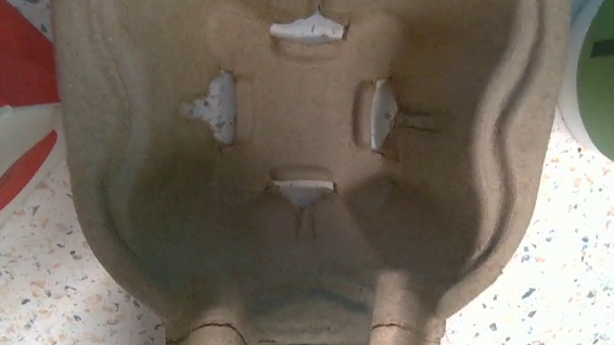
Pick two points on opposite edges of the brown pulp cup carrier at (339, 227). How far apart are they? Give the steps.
Physical size ≈ 10.0 cm
Endpoints: (82, 227), (525, 227)
Size in pixels = 525 − 82 = 443 px
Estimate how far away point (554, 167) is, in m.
0.14
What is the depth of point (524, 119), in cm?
9.2
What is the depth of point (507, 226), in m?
0.10
